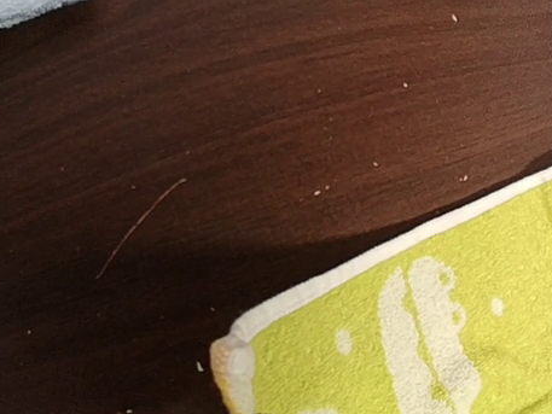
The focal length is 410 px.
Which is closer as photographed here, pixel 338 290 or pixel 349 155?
pixel 338 290

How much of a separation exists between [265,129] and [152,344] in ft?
0.341

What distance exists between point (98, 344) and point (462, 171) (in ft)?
0.633

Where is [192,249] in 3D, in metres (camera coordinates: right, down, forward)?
(-0.034, 0.017, 0.161)

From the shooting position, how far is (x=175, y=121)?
172 mm

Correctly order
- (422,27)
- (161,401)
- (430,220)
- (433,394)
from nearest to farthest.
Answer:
(161,401) < (433,394) < (430,220) < (422,27)

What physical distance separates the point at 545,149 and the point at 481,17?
0.099 m

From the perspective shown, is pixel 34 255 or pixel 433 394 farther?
pixel 433 394

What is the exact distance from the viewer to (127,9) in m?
0.180

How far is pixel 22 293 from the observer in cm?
14.0

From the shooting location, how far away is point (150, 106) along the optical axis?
17.0cm

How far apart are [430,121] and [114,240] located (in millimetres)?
167

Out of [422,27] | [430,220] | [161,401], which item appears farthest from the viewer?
[422,27]

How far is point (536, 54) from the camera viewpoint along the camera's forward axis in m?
0.248

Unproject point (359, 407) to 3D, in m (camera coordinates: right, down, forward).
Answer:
(0.037, 0.084, 0.156)

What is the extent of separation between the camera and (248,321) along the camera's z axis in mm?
156

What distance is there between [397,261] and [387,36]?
12.5 centimetres

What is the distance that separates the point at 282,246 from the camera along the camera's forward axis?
0.170m

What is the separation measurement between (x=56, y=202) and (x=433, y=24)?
0.231 metres

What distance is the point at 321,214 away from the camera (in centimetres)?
17.7

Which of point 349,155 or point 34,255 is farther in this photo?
point 349,155

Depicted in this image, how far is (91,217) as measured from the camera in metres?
0.154

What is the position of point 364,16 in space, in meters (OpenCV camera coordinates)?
(0.051, -0.108, 0.211)
